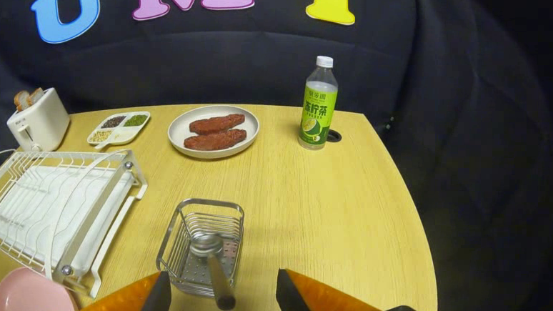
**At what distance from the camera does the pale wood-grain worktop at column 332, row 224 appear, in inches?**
Maybe 13.2 inches.

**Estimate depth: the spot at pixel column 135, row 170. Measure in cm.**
Looks like 35.8 centimeters.

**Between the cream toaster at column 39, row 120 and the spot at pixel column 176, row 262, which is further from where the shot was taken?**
Probably the cream toaster at column 39, row 120.

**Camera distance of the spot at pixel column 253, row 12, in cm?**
The camera is 54.1 centimeters from the spot at pixel column 253, row 12.

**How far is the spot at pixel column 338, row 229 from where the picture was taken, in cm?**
The spot at pixel column 338, row 229 sits about 32.7 centimeters away.

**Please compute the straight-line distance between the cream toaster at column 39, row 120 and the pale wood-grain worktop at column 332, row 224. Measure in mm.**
Somewhere around 699 millimeters.

